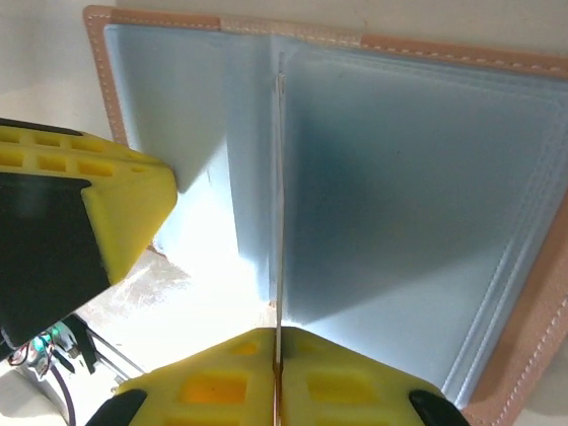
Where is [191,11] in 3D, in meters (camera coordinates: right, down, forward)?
(-0.027, -0.059, 0.114)

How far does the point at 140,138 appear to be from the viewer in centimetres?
14.5

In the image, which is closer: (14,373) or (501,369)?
(501,369)

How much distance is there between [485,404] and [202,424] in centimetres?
8.6

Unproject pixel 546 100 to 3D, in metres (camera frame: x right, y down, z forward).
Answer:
(0.046, -0.020, 0.070)

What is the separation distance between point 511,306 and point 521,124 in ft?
0.14

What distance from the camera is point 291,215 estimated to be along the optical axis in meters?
0.12

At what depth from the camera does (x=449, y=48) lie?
80mm

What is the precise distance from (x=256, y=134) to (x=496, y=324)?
7.7 cm

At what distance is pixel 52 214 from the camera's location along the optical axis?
105 millimetres

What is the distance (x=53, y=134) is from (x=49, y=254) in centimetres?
5.0

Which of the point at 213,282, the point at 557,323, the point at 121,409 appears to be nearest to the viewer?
the point at 121,409

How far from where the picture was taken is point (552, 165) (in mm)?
74

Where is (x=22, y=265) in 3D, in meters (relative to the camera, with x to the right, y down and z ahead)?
(-0.072, 0.014, 0.107)

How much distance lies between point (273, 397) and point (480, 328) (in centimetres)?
6.0

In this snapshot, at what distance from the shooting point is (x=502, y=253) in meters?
0.09

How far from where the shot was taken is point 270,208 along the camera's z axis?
123 mm

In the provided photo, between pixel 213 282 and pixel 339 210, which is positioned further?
pixel 213 282

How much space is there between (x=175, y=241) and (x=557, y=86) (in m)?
0.14

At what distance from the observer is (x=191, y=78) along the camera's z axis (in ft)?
0.38

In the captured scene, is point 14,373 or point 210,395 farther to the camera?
point 14,373

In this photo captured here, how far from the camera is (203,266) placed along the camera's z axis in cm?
16.4

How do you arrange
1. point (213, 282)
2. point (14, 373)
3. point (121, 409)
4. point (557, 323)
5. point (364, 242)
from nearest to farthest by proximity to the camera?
point (121, 409) → point (557, 323) → point (364, 242) → point (213, 282) → point (14, 373)
